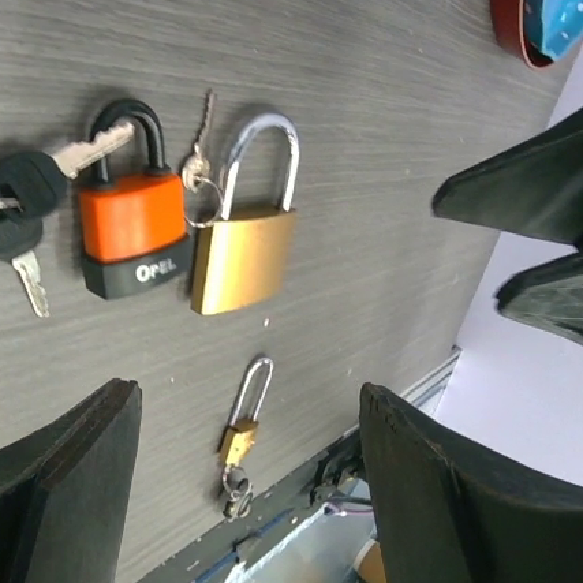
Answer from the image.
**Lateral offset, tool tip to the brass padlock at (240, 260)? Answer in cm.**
0.6 cm left

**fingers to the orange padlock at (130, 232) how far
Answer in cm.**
approximately 8.9 cm

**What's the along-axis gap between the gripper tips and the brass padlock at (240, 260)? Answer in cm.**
approximately 11.8 cm

